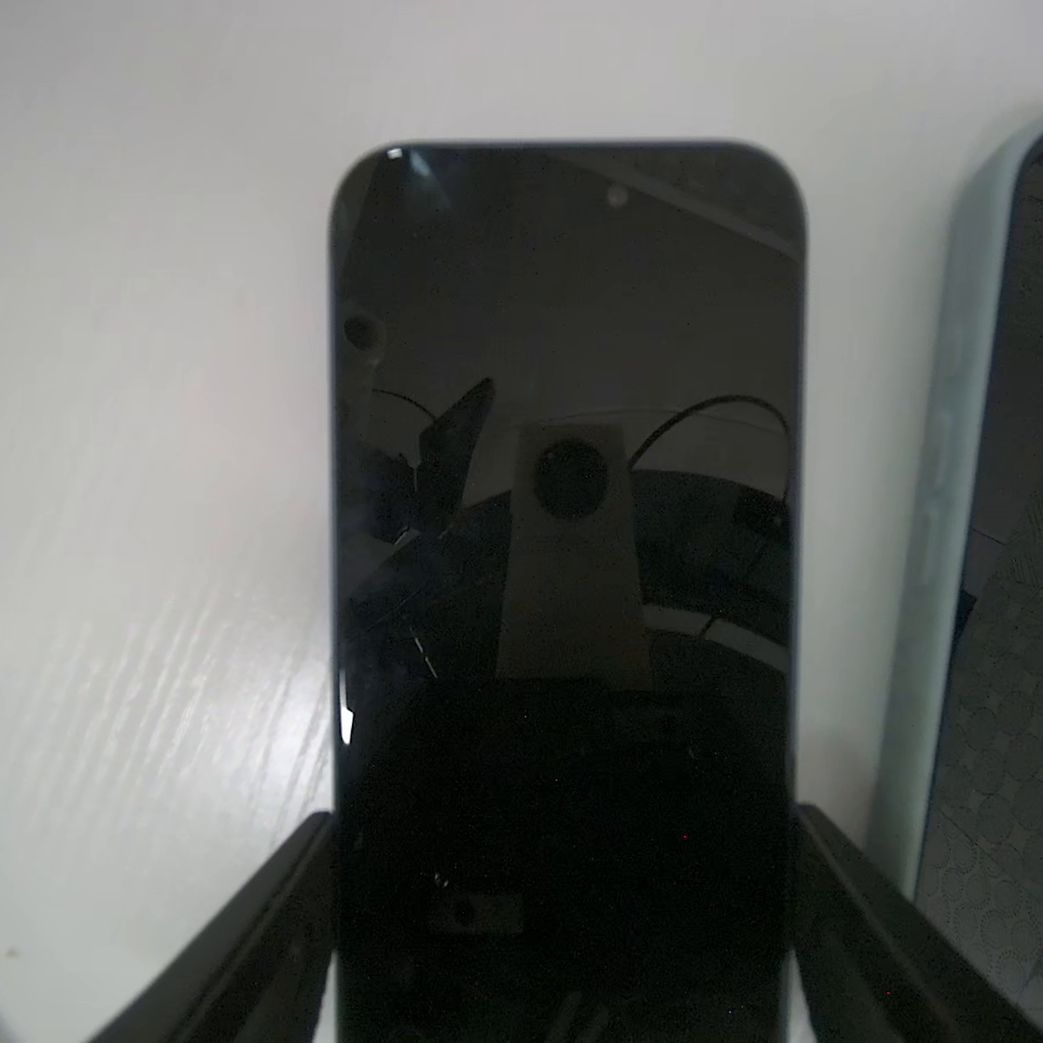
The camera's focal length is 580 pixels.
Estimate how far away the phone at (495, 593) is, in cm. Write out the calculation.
Actual size ≈ 7.0 cm
Endpoints: (335, 593), (793, 593)
Size in pixels = 793 - 335 = 458 px
Depth = focal length × actual size / size in pixels = 580 × 7.0 / 458 = 8.9 cm
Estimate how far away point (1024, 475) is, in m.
0.091
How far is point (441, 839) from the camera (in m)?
0.088
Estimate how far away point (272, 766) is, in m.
0.100
